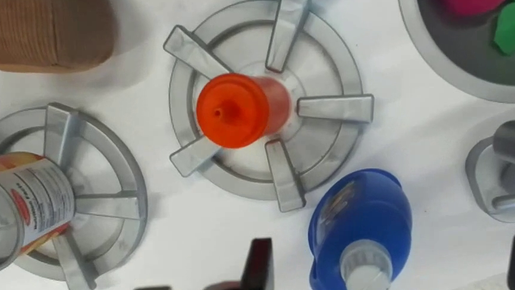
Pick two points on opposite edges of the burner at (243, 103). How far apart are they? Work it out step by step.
Actual size ≈ 13.5 cm
Opposite edges: (170, 108), (372, 96)
Size in pixels = √((372 - 170)² + (108 - 96)²) = 202 px
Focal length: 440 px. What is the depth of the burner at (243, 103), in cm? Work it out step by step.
Depth = focal length · actual size / size in pixels = 440 · 13.5 / 202 = 29.4 cm
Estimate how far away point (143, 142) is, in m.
0.309
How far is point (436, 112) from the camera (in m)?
0.291
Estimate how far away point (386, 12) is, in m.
0.278
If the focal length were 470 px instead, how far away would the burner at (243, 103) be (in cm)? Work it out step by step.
Depth = focal length · actual size / size in pixels = 470 · 13.5 / 202 = 31.4 cm
